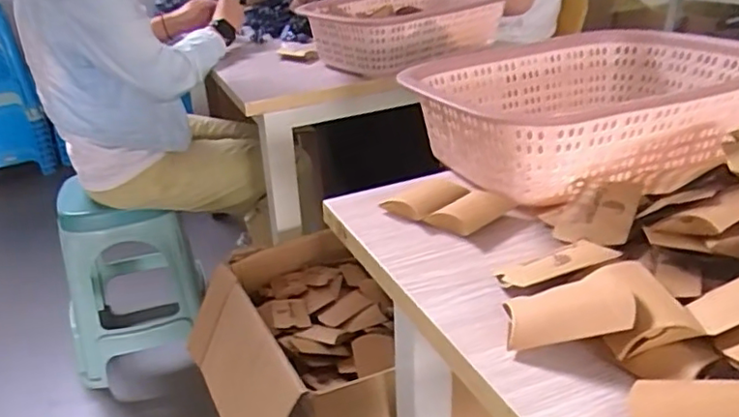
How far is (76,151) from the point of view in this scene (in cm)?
139.7

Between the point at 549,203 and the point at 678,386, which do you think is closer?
the point at 678,386

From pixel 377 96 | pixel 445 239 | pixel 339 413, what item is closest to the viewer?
pixel 445 239

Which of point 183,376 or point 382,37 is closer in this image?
point 382,37

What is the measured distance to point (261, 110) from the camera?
3.467 ft

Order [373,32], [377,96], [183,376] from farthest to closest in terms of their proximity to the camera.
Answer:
[183,376]
[377,96]
[373,32]

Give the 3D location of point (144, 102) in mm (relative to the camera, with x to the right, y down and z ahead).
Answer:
(-483, -229, 1274)

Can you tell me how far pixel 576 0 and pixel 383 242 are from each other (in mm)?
1515

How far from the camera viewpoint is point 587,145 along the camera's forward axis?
580mm

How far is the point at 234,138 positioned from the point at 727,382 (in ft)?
4.553

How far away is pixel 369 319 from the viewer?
0.959 meters

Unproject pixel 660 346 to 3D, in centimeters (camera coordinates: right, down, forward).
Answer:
(18.3, 8.8, 41.3)

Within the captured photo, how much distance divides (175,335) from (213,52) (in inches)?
27.51

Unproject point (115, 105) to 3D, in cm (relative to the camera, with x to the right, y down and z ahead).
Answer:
(-55.6, -22.5, 129.5)

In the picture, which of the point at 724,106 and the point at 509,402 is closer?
the point at 509,402

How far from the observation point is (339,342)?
925mm

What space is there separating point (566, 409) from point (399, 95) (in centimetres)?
83.0

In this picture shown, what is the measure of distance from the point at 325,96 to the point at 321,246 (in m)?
0.272

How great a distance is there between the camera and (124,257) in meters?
1.804

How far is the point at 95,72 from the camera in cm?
125.5

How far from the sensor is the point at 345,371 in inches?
35.04

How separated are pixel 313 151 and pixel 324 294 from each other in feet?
1.015

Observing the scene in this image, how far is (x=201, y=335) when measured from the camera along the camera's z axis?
3.563 ft
